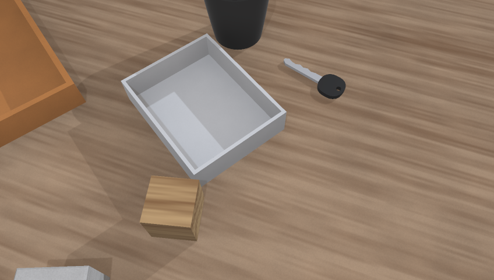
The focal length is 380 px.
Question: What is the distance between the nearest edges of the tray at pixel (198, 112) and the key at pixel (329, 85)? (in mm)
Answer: 39 millimeters

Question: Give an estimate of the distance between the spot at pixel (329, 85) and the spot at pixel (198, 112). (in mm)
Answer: 101 millimeters

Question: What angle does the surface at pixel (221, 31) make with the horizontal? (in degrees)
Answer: 82 degrees

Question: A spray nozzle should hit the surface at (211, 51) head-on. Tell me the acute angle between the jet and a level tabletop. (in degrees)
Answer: 0 degrees

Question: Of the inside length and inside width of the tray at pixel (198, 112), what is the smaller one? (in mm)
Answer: 70 millimeters

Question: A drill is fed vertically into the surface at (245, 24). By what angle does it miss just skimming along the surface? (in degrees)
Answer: 7 degrees

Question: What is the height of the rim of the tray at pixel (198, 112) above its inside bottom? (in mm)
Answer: 20 millimeters

